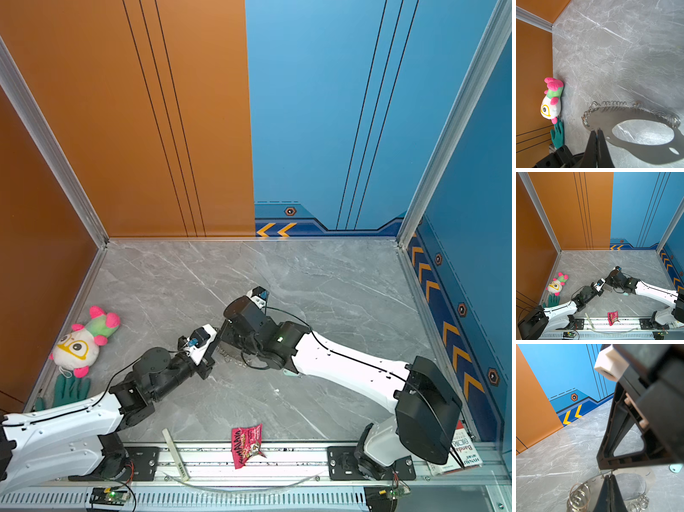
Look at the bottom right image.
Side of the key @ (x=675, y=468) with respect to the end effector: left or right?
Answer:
right
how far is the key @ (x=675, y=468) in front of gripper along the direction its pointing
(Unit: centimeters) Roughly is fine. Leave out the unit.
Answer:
11
